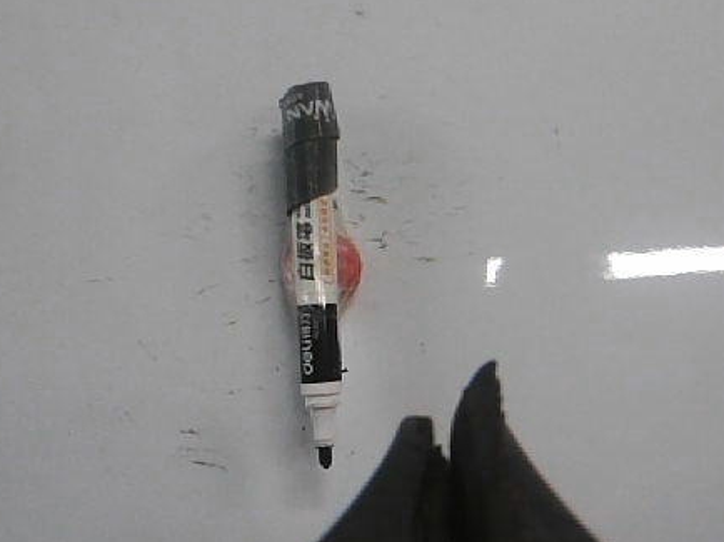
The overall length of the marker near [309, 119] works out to 0.14 metres.
